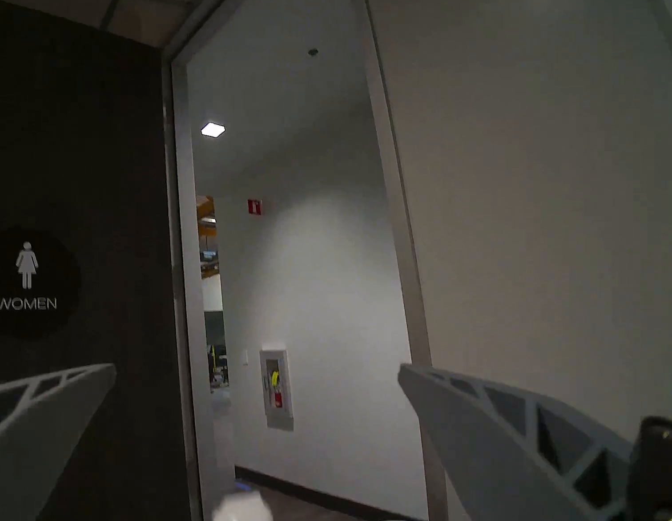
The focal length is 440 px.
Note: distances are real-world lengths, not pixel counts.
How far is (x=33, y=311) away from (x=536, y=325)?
1143 millimetres

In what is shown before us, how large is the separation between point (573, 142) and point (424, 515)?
2.538 meters

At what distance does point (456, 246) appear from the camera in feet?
2.343

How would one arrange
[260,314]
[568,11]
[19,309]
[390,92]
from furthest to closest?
[260,314] → [19,309] → [390,92] → [568,11]

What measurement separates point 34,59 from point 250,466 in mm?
3681

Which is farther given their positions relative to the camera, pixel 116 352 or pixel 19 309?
pixel 116 352

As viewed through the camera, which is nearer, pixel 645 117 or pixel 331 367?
pixel 645 117

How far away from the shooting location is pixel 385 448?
273.3cm

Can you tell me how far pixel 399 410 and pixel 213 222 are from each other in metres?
2.571

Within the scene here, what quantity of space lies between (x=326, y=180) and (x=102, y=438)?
233.0 centimetres

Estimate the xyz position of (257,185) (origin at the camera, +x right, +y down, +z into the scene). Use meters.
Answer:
(-0.642, -0.641, 3.662)

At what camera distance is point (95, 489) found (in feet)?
3.424

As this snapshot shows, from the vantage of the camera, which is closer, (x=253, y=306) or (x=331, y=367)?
(x=331, y=367)

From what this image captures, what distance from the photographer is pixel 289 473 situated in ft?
11.188

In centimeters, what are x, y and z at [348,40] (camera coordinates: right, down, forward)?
(9.2, -111.8, 216.9)

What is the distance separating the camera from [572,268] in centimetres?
59.2

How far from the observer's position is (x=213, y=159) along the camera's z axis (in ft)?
11.117

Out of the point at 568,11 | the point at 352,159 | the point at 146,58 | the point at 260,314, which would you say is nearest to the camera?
the point at 568,11

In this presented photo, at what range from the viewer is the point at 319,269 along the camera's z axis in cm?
312.6

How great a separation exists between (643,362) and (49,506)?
1.286 meters

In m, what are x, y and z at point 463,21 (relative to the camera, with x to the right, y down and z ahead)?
(0.215, -0.385, 0.694)

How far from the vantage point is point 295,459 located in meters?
3.343

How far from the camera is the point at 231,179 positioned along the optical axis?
3.819m
